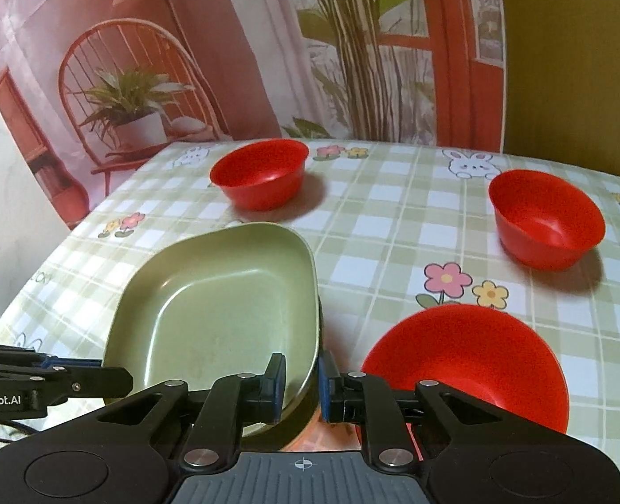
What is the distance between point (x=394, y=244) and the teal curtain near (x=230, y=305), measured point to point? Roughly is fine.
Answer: no teal curtain visible
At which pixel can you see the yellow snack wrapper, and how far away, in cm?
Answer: yellow snack wrapper not found
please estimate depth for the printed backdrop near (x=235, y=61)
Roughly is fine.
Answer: 51 centimeters
